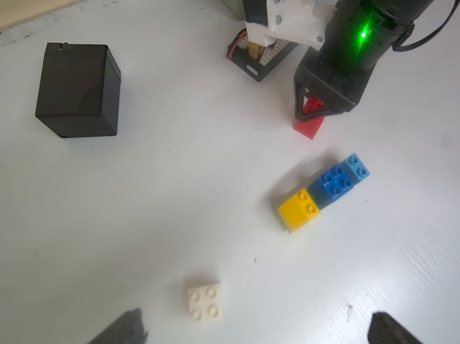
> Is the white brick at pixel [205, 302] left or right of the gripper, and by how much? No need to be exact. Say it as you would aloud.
Forty-nine millimetres left.
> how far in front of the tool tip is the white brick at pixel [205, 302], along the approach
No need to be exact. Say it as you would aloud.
Ninety-four millimetres.
